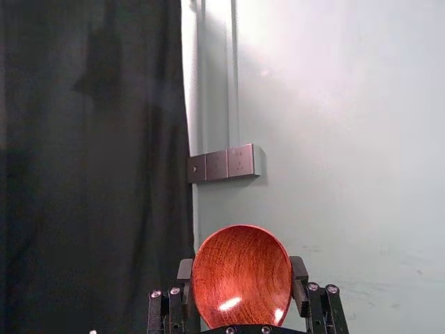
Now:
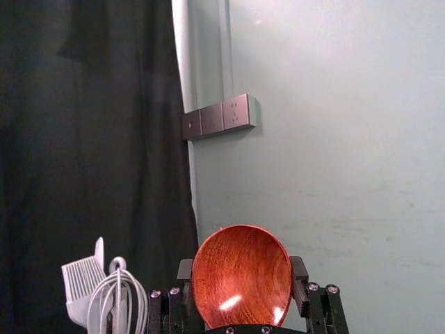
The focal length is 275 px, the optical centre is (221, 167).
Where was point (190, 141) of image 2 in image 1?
[194, 184]
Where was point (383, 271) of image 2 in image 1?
out of view
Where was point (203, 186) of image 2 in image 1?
[206, 230]
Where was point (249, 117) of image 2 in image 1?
[254, 167]
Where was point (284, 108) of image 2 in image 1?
[288, 159]
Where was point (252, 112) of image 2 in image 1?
[257, 161]
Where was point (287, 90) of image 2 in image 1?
[292, 142]
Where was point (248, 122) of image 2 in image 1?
[253, 172]
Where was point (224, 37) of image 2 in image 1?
[232, 84]
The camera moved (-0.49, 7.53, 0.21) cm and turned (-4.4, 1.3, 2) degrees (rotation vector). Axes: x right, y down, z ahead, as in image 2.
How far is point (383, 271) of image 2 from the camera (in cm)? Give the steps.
Match in image 1: out of view, so can't triangulate
Estimated depth ~ 57.6 cm
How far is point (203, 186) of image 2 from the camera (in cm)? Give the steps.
Match in image 1: (206, 230)
Lens distortion: small
Corrected for the turn = (206, 230) rotated by (4.4, -1.3, -2) degrees = (202, 209)
Shift in y = 209 - 186 = 23 px
Pixels from centre = 209 - 167 = 42 px
Depth = (focal length * move down - pixels from centre * move ahead) / shift = (275 * 7.53 - 42 * 0.21) / 23 = (2070.75 - 8.82) / 23 = 2061.93 / 23 = 89.6 cm
